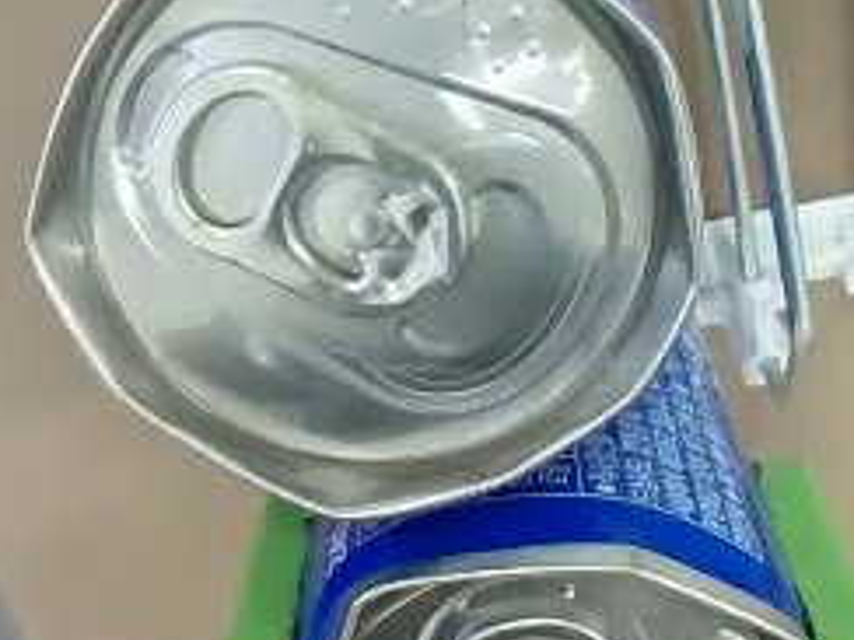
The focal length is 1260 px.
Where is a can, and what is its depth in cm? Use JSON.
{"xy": [369, 187], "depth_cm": 9.5}
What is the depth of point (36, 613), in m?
0.277
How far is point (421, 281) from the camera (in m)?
0.097
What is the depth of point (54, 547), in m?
0.270
